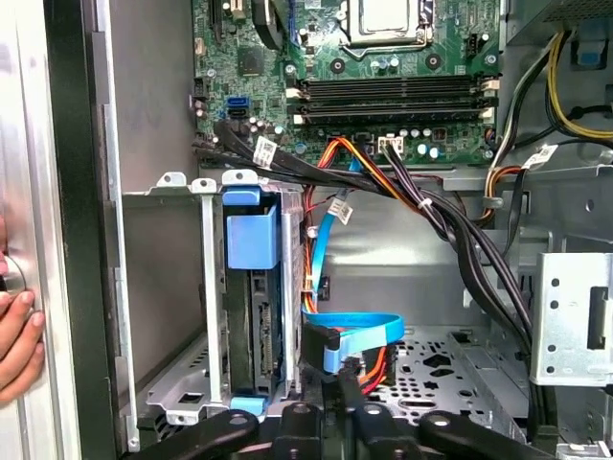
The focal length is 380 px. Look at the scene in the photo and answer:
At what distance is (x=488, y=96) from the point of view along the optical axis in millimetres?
286

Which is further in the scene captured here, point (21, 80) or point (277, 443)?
point (21, 80)

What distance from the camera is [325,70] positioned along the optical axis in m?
0.304

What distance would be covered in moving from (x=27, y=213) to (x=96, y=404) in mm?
276

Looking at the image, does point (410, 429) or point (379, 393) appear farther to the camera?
point (379, 393)

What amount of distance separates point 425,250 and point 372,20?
19.2 cm

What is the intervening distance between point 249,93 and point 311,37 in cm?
6.7

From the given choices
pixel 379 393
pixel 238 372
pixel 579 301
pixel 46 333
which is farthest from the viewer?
pixel 46 333

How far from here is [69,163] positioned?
6.69 inches

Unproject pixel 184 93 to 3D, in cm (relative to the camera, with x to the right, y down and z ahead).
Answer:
(-9.7, -11.2, 30.0)

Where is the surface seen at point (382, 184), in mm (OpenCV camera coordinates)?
(52, -34, 258)

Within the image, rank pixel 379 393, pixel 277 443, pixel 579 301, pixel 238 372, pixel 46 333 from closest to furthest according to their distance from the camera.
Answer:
pixel 277 443, pixel 579 301, pixel 238 372, pixel 379 393, pixel 46 333

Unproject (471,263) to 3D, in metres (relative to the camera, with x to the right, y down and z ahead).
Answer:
(0.095, 0.017, 0.217)

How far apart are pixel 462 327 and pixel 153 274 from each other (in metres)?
0.257

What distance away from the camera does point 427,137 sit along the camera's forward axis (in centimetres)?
29.9

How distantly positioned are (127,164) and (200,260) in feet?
0.445

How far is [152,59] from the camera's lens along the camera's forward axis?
25.3cm

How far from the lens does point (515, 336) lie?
202mm

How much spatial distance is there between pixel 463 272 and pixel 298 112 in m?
0.169

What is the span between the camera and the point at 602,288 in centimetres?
16.2

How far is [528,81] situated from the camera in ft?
0.927

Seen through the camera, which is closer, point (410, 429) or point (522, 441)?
point (410, 429)

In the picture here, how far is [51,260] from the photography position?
0.373 m
